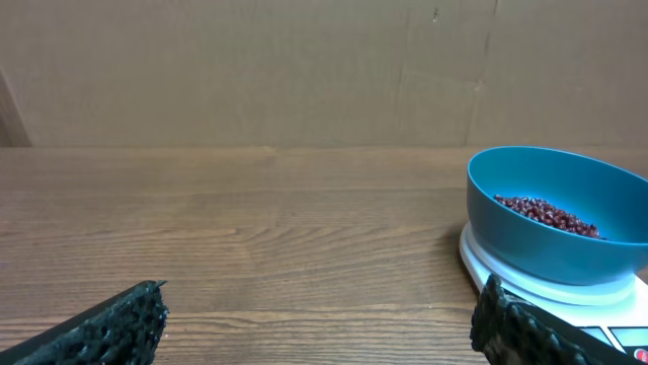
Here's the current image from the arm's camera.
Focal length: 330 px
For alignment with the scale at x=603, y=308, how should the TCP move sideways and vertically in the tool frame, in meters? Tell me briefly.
The move is 0.234m to the right and 0.142m down.
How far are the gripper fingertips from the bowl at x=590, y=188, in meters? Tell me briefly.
roughly 0.375m
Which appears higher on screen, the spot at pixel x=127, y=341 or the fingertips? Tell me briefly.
The fingertips are higher in the frame.
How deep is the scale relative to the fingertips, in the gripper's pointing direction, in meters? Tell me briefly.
0.129m from the fingertips.
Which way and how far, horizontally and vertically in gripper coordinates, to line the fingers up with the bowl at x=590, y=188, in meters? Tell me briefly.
Shift 0.280m to the right and 0.083m down.
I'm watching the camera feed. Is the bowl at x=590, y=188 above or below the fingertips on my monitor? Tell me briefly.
In the photo, the bowl at x=590, y=188 is above the fingertips.
